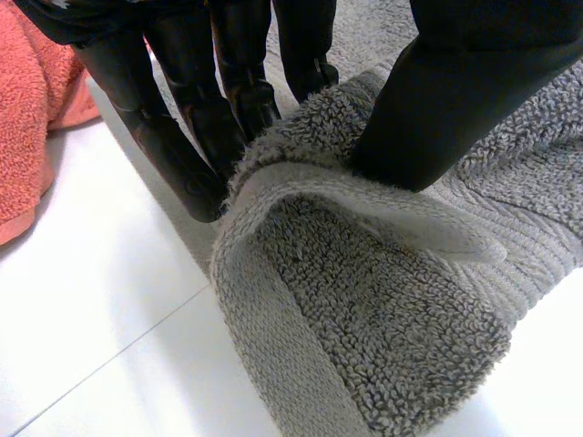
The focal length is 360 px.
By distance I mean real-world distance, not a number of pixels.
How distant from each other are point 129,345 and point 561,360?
0.168 meters

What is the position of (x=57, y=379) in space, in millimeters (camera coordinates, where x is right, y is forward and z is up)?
(-107, 162, -72)

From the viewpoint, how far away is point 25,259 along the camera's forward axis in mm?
191

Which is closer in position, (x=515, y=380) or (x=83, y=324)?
(x=515, y=380)

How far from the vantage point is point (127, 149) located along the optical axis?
21.1 centimetres

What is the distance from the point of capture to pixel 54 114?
0.229 m

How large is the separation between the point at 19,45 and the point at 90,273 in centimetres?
16.3

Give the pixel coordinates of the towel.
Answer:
(365, 318)

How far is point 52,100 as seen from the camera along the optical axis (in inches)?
8.95

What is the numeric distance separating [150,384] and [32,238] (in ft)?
0.369

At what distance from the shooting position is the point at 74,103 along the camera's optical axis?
0.781 feet

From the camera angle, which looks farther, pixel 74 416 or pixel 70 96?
pixel 70 96

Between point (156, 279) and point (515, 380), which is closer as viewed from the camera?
point (515, 380)

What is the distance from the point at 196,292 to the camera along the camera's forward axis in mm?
163

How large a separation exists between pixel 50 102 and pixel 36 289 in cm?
12.2

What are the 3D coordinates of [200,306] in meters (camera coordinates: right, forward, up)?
(-0.041, 0.159, -0.038)

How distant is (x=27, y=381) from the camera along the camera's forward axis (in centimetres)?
16.3

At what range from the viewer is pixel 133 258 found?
0.179 metres
